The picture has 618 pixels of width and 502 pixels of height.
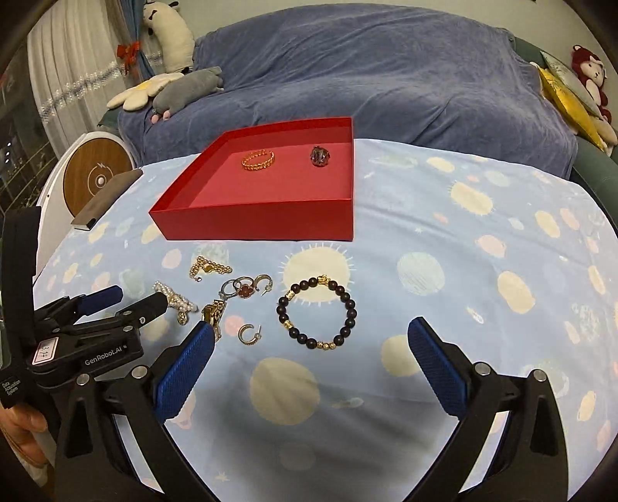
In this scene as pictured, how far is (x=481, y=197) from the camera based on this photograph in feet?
0.824

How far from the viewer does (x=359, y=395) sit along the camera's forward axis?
13.7 centimetres

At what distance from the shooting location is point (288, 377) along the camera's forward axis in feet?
0.499

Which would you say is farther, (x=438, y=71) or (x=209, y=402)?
(x=438, y=71)

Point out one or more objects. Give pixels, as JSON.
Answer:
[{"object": "dark bead bracelet", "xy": [316, 312]}]

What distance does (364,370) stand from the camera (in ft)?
0.488

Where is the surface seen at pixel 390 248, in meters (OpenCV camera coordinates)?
(0.078, -0.002, 0.218)

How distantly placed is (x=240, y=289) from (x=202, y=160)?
0.254 m

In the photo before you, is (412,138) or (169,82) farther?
(169,82)

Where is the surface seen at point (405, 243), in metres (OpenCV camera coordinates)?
(0.094, -0.007, 0.219)

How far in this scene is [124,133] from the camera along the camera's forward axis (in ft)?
2.869

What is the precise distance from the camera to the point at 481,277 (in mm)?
179

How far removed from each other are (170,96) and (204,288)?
1.211 m

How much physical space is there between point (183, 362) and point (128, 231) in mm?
354

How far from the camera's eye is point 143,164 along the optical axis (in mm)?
1003

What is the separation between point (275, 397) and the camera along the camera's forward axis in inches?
5.62

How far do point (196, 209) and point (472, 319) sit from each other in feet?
0.910

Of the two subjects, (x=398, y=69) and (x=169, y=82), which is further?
(x=169, y=82)
